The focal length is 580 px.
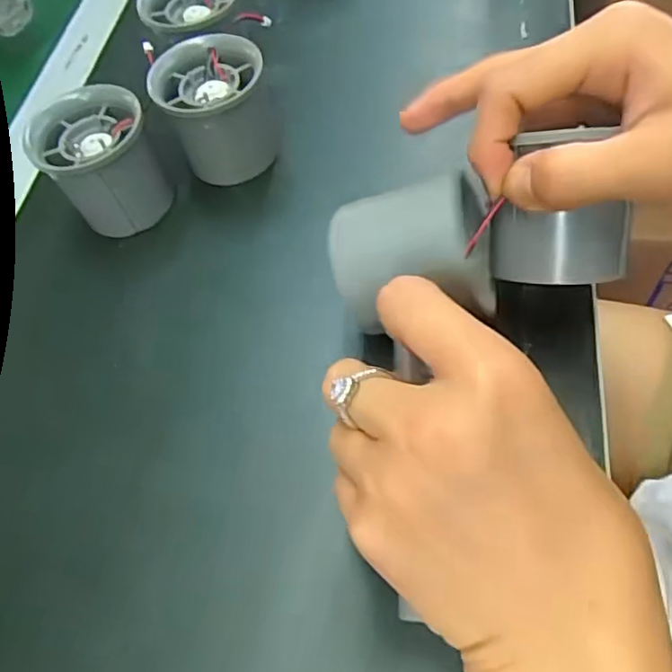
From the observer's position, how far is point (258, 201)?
0.311 metres

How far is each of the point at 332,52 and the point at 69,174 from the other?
189mm

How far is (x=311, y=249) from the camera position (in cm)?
30.8

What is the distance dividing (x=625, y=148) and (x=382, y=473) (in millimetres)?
119

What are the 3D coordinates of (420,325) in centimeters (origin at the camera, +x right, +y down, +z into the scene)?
(2.3, -0.3, 15.6)

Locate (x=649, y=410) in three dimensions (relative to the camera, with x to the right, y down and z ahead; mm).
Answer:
(223, 53, 410)

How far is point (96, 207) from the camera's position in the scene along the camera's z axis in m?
0.283

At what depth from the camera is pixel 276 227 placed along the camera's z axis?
0.308 m

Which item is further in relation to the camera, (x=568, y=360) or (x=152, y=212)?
(x=152, y=212)

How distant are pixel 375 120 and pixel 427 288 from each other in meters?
0.210

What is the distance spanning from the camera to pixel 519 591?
136 mm

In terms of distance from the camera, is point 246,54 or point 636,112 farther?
point 246,54

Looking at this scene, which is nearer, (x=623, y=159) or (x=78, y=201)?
(x=623, y=159)

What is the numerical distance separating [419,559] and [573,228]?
0.408 feet

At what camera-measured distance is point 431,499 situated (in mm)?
138

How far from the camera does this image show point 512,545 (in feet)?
0.447

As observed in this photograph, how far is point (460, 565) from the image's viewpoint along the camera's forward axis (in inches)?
5.50

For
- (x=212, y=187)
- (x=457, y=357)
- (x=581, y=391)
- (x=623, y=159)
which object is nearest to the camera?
(x=457, y=357)

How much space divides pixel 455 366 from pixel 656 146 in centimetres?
9.0

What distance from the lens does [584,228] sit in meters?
0.198

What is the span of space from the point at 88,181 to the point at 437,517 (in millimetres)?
220

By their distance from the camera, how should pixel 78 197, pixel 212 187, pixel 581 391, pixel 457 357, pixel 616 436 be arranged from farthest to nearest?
pixel 616 436, pixel 212 187, pixel 78 197, pixel 581 391, pixel 457 357

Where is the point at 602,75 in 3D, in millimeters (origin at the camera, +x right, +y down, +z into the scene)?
(82, -80, 177)
